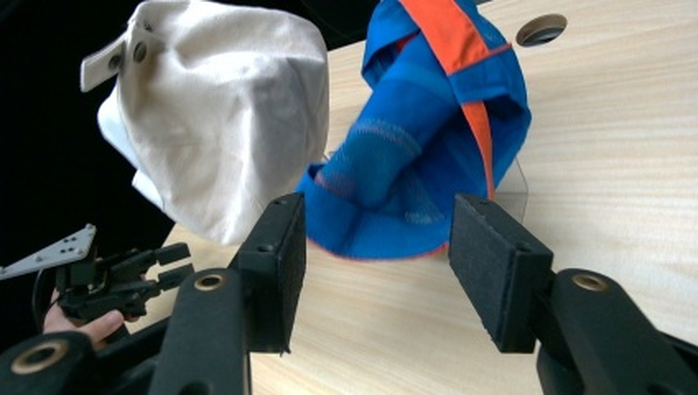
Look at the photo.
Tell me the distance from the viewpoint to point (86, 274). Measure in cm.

39.5 cm, roughly.

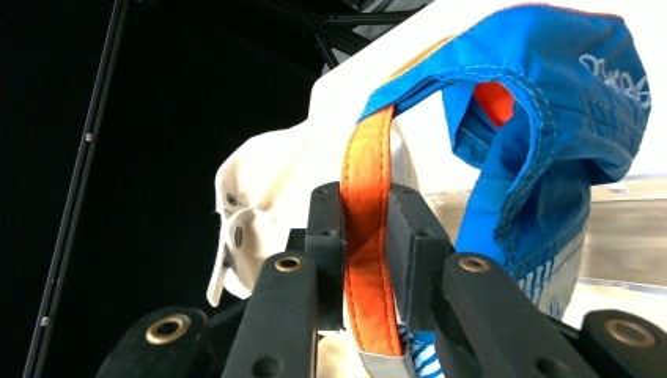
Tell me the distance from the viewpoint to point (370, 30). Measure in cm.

200.5 cm, roughly.

